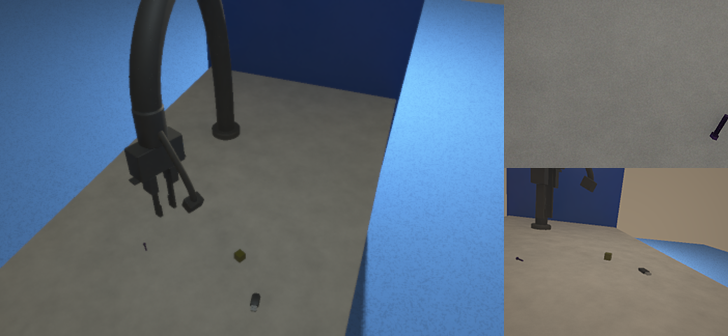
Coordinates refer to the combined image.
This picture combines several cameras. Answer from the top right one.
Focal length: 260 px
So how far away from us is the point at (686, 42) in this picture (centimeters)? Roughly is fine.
17 cm
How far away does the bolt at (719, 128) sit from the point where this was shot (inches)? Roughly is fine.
8 in
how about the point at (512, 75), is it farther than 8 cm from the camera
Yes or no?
Yes
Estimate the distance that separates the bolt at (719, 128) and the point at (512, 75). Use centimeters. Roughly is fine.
16 cm
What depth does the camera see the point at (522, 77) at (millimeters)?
198 mm
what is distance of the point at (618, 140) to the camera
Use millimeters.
214 mm
